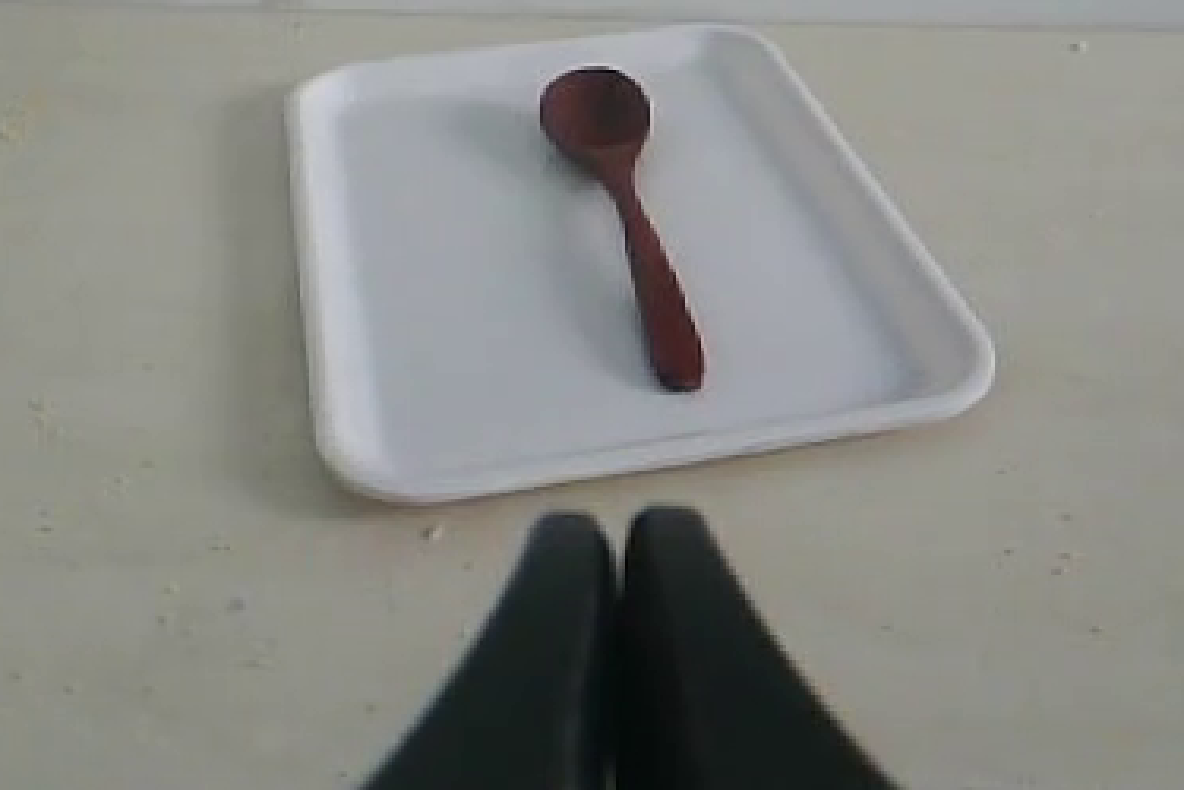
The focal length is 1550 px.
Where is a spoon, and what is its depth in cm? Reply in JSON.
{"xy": [588, 112], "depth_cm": 57.3}
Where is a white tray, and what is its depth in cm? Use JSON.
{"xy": [468, 304], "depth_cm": 49.5}
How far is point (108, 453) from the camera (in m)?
0.44
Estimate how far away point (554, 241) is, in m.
0.53
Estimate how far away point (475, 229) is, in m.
0.53
